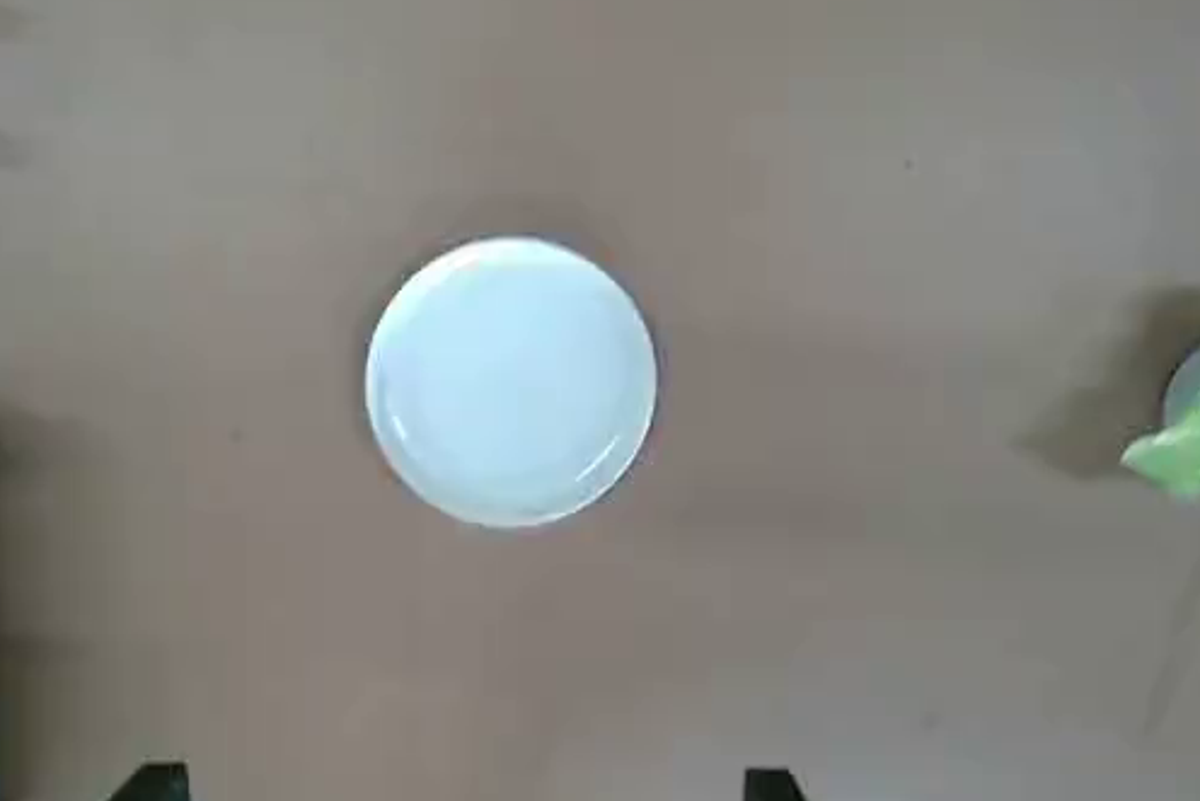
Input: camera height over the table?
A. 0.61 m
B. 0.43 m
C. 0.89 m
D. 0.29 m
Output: A
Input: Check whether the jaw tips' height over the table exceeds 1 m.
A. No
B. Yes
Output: A
